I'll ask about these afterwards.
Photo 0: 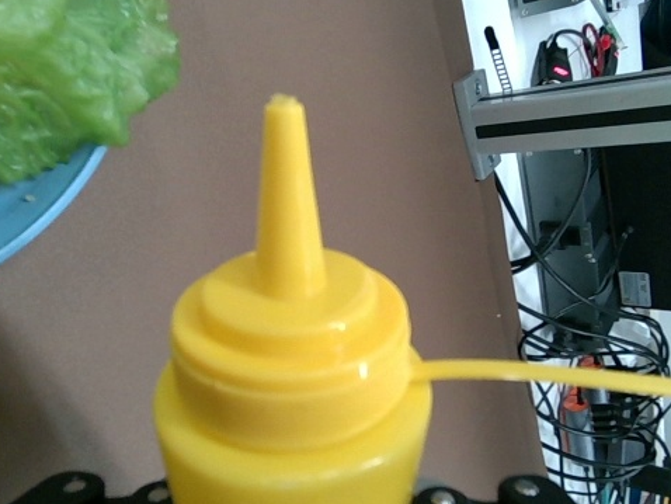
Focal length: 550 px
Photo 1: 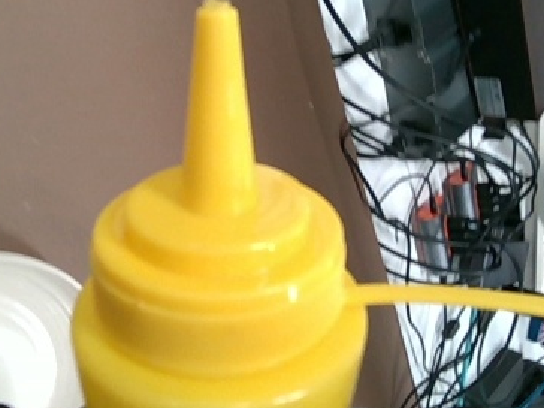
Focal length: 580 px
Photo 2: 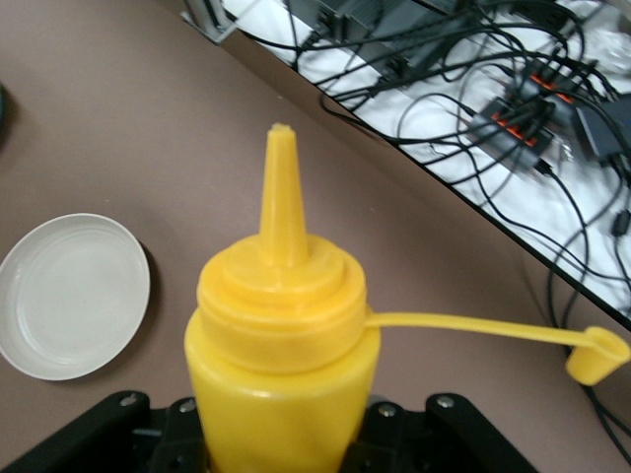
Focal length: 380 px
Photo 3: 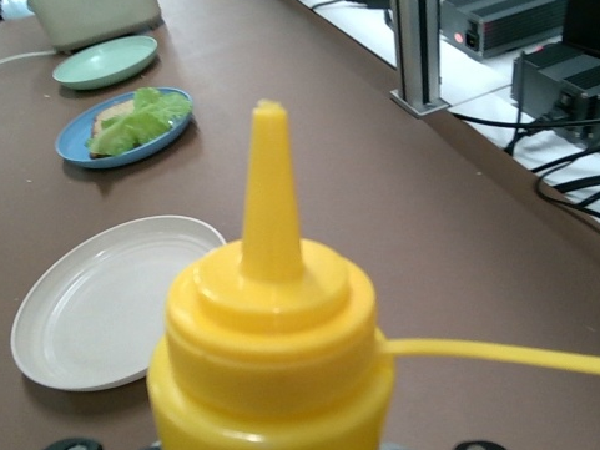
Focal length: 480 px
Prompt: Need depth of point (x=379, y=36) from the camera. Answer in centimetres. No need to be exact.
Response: 83

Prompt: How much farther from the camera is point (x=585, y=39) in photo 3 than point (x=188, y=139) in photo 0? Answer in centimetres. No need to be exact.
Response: 30

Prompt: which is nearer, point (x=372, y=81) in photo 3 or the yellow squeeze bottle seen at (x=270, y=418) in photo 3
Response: yellow squeeze bottle seen at (x=270, y=418) in photo 3

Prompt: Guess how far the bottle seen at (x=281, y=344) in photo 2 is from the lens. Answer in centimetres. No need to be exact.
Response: 8

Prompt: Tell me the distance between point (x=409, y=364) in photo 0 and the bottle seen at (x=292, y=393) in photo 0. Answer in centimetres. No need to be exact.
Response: 3

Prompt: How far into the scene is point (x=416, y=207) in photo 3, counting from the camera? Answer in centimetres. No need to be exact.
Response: 47

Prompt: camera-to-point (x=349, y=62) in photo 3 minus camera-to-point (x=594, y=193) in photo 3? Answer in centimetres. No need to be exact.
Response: 34

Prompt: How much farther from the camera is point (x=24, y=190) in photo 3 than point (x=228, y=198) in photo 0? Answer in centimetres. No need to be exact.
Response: 42

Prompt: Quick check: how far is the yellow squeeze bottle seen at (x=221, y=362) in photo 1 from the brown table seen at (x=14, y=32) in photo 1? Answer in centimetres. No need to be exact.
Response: 32

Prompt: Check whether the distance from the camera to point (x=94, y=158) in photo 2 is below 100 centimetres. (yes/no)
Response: Yes.

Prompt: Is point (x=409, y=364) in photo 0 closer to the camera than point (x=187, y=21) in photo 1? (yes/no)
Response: Yes.

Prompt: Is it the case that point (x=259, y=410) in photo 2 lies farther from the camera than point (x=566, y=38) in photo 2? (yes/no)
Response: No.

